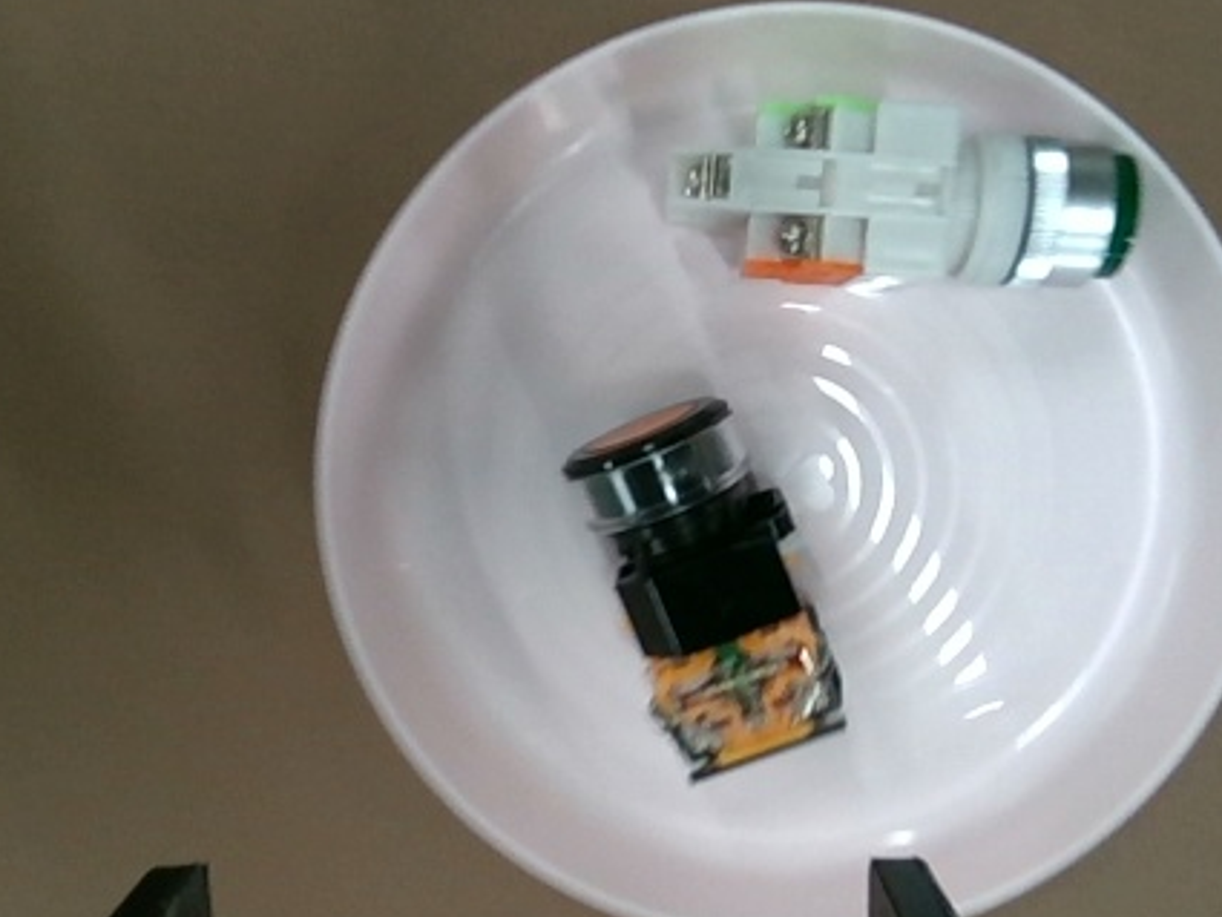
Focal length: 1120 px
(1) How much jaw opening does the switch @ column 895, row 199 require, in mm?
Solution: approx. 31 millimeters
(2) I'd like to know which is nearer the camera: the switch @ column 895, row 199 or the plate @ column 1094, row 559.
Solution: the switch
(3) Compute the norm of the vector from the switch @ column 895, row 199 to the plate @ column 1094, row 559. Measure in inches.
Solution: approx. 3.4 inches
